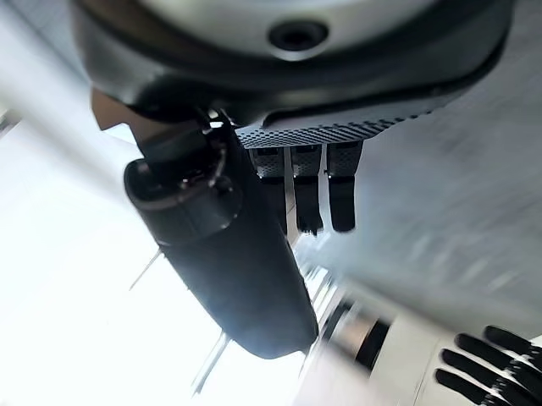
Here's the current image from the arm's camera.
The camera sees point 163,171 at a depth of six centimetres.
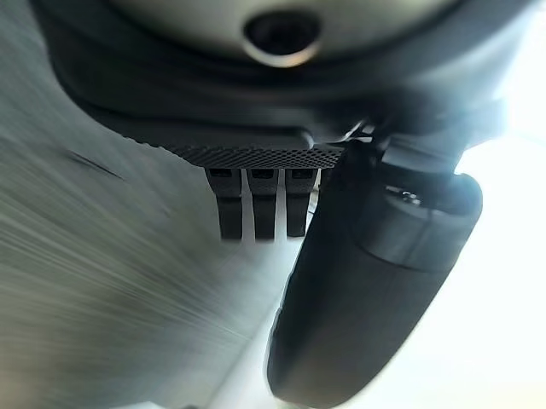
The camera sees point 353,277 at a depth of seven centimetres.
